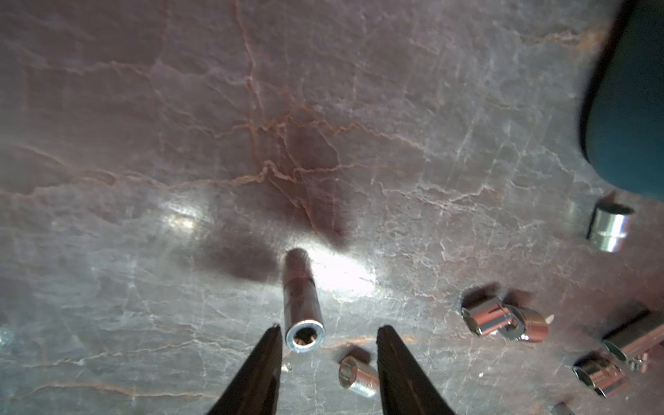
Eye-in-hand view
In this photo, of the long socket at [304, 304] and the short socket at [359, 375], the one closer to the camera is the long socket.
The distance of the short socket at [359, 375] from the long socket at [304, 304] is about 6 centimetres.
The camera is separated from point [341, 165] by 10 centimetres.
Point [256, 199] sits 10 centimetres from the camera.
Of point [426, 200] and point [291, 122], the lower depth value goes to point [291, 122].
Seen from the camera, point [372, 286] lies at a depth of 13 centimetres.
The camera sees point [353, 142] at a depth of 10 centimetres.
